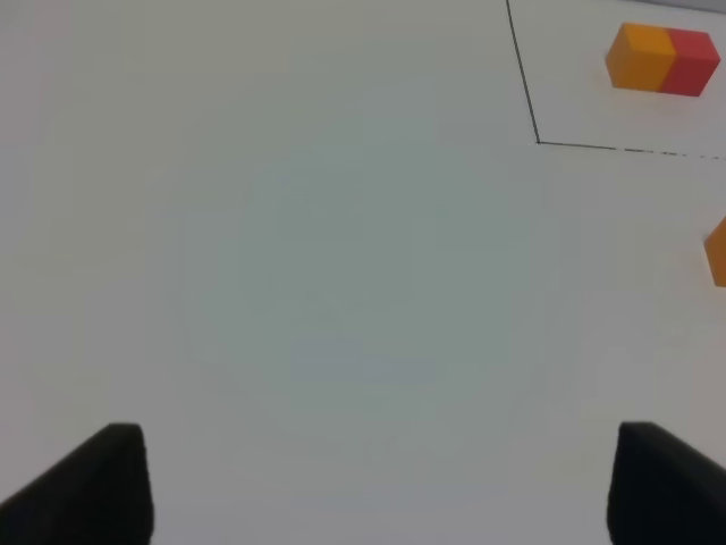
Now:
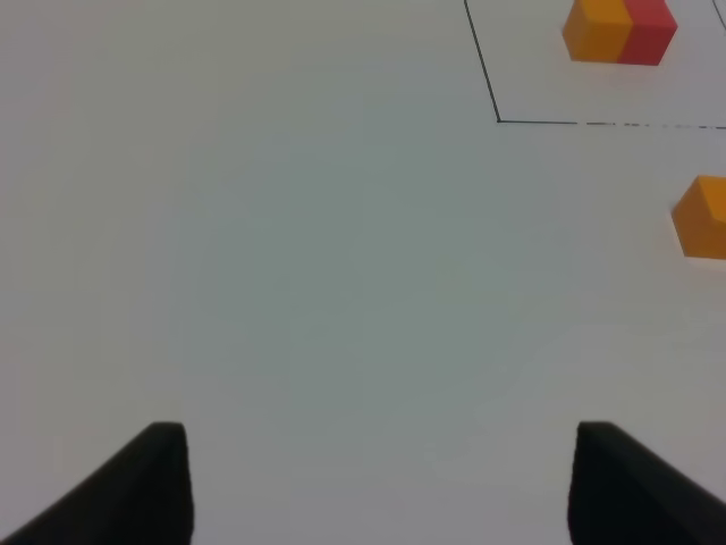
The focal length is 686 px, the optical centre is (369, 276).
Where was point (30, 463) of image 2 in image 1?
[71, 439]
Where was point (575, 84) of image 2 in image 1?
[615, 110]
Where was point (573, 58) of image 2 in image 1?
[614, 85]
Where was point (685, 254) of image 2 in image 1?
[716, 283]
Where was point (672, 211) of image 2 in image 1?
[704, 241]
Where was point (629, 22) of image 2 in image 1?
[672, 53]
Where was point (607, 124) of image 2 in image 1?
[644, 151]
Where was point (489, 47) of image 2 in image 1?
[532, 69]
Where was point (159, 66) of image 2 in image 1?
[212, 68]
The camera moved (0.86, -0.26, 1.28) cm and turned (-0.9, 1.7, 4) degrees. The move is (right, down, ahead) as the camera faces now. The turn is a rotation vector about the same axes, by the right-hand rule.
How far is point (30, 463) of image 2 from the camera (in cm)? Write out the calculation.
Same point in image 1: (71, 439)
Lens distortion: small
Without the rotation = (71, 439) rotated by (0.9, -1.7, -4) degrees = (60, 451)
Parallax in x = 60 − 30 = 30 px
Pixels from centre = 60 − 369 = -309 px
Depth = (focal length × move right − pixels from centre × move ahead) ÷ parallax = (686 × 0.86 − (-309) × 1.28) ÷ 30 = (589.96 − (-395.52)) ÷ 30 = 985.48 ÷ 30 = 32.8 cm
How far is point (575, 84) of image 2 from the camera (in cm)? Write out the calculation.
Same point in image 1: (615, 110)
Lens distortion: small
Without the rotation = (615, 110) rotated by (0.9, -1.7, -4) degrees = (581, 84)
Parallax in x = 581 − 575 = 6 px, too small to triangulate
Depth by eye ≈ 56.9 cm
